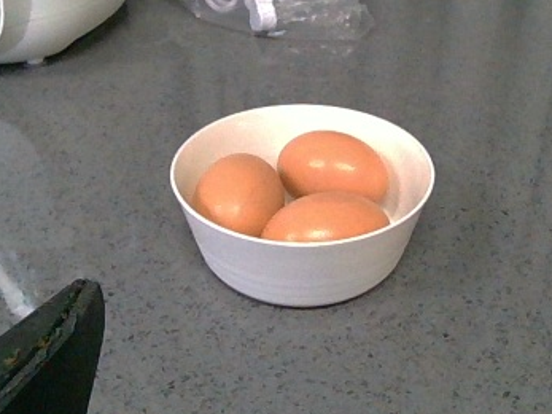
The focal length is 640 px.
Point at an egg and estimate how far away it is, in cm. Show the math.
Location: (326, 215)
Edge pixels: (272, 216), (385, 216)
Apparent size = 385 − 272 = 113 px
True size ≈ 4.7 cm
Distance = focal length × true size / apparent size = 640 × 4.7 / 113 = 26.6 cm
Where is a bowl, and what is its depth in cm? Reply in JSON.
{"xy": [288, 274], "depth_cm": 24.8}
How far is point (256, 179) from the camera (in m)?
0.285
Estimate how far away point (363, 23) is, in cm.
56.8
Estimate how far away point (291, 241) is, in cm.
25.0
